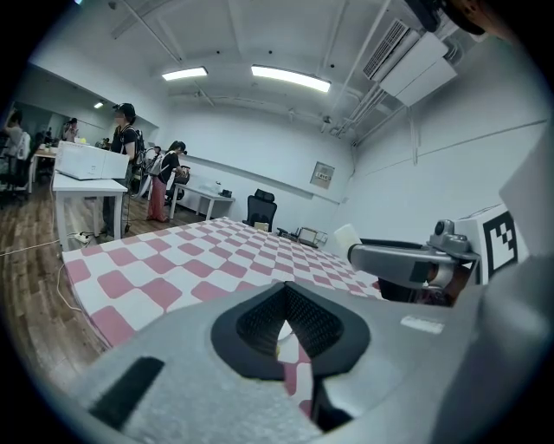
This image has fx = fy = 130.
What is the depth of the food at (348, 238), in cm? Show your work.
Real size ~ 2.7 cm
Edge pixels: (337, 245), (357, 233)
Size in the image = sqrt((357 - 337)**2 + (245 - 233)**2) = 23 px
Depth = focal length * real size / size in the image = 130 * 2.7 / 23 = 15.3 cm
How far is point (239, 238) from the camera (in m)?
0.707
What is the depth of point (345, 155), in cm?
280.3
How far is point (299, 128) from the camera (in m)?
2.757
